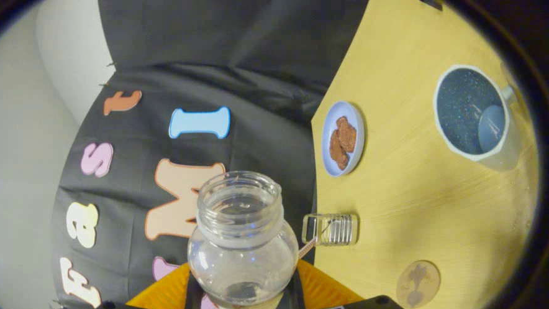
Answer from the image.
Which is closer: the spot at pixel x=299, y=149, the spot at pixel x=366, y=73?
The spot at pixel x=366, y=73

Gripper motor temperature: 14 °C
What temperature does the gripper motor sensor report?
14 °C

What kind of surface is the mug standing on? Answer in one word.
Table

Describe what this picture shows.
A clear jar is held in a gripper near a light wooden table with a mug, a small dish of brown pieces and a metal wire object, beside a dark cloth with colourful letters.

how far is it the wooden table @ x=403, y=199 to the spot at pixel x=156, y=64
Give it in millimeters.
Approx. 1436 mm

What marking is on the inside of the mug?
Small light speckles

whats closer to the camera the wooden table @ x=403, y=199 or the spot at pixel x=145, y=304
The spot at pixel x=145, y=304

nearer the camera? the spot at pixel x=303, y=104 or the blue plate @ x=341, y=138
The blue plate @ x=341, y=138

